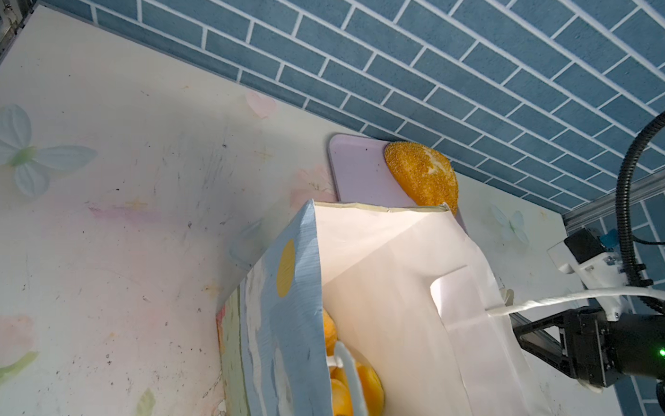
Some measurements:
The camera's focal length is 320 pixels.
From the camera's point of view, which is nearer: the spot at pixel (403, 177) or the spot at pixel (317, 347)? the spot at pixel (317, 347)
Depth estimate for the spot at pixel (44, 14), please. 45.1 centimetres
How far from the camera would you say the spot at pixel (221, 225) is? 41.6 centimetres
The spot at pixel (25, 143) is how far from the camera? 35.7 centimetres
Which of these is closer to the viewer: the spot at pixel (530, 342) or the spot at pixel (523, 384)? the spot at pixel (523, 384)
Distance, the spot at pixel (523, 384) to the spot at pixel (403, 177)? 42.1 centimetres
